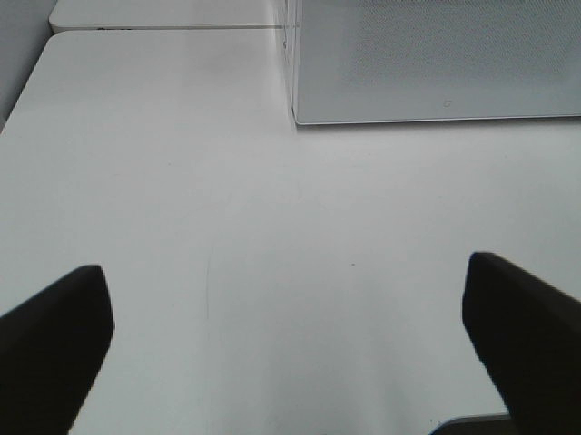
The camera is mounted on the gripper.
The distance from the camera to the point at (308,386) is 0.350 meters.
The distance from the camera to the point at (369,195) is 0.481 meters.
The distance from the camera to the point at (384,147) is 0.530 meters.
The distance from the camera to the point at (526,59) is 0.495 meters.
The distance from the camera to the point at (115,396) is 0.343 meters.
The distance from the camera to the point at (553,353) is 0.087 meters.
